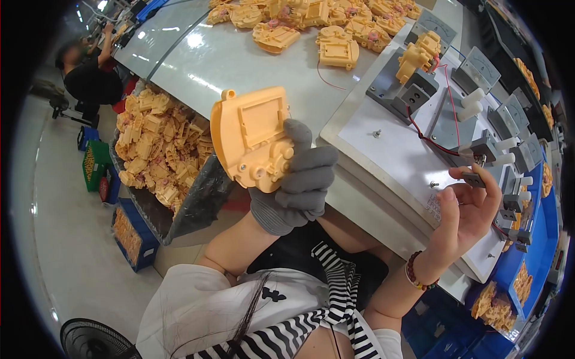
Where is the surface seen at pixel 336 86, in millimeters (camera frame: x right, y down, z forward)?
(71, -171, 268)

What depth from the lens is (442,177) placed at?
0.183m

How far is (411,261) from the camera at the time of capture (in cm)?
21.5

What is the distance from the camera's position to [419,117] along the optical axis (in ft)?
0.618

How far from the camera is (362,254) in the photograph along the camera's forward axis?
0.429 meters

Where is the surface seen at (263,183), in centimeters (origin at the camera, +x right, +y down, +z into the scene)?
(-2.9, -0.4, 17.1)

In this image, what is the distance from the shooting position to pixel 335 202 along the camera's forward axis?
263 millimetres

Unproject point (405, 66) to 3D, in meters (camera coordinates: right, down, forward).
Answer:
(0.116, -0.128, 0.135)

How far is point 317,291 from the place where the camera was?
0.921 feet

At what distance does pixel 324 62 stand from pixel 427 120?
0.187 metres

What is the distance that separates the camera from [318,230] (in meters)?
0.390

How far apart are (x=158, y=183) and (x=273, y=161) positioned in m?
0.497

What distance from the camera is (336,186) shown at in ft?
0.856

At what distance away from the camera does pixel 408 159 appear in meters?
0.190
